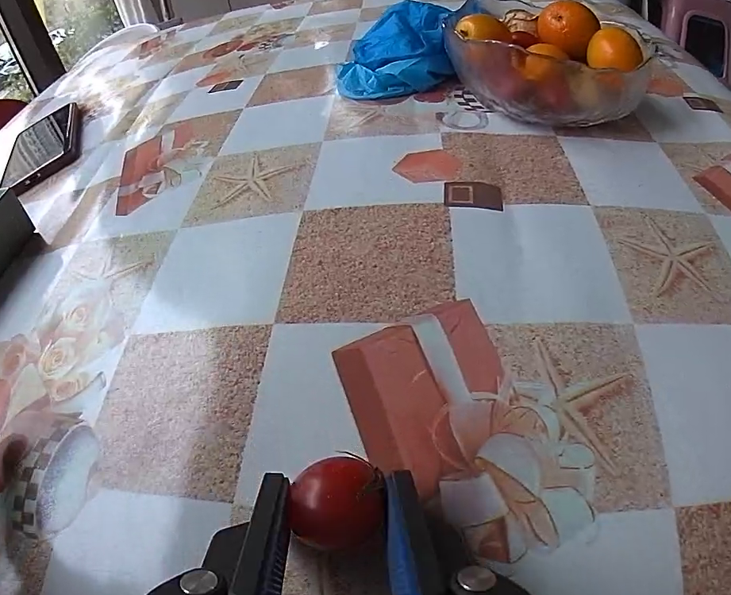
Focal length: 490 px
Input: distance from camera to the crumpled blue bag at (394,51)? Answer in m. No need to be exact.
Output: 0.29 meters
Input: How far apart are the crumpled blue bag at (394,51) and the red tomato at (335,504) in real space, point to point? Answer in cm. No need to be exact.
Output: 28 centimeters
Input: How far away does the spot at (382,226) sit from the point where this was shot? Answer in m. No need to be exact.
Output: 0.20 meters
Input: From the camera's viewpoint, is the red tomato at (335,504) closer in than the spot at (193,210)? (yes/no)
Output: Yes
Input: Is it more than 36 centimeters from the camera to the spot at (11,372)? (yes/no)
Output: No
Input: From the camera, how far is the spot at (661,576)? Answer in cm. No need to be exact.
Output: 10 centimeters
